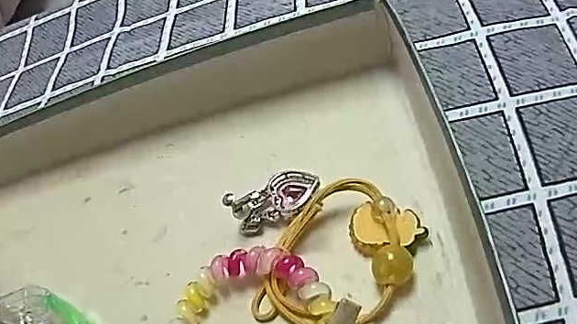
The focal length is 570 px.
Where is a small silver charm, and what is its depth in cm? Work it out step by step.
Position in the image: (287, 192)
Edge pixels: (234, 217), (318, 183)
Size in the image = sqrt((318 - 234)^2 + (217 - 183)^2) = 91 px
Physical size ≈ 3.3 cm
Depth = focal length * physical size / size in the image = 570 * 3.3 / 91 = 20.7 cm
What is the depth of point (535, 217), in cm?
17.1
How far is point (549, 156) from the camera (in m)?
0.181
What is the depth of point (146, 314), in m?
0.202
